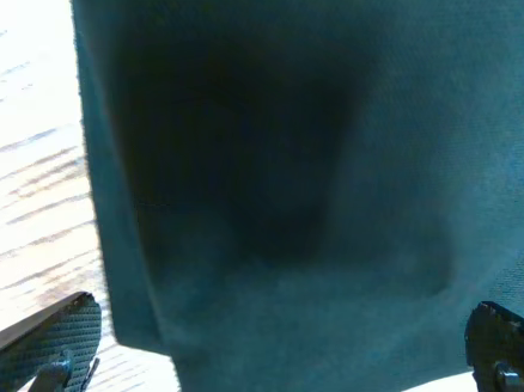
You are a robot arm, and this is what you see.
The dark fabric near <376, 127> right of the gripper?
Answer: Yes.
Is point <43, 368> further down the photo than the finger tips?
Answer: Yes.
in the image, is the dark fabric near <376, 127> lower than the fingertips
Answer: No.
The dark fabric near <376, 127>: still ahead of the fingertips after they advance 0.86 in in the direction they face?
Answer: Yes.
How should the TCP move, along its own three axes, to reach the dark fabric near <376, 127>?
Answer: Right 1.2 in, then up 1.3 in, then forward 1.9 in.
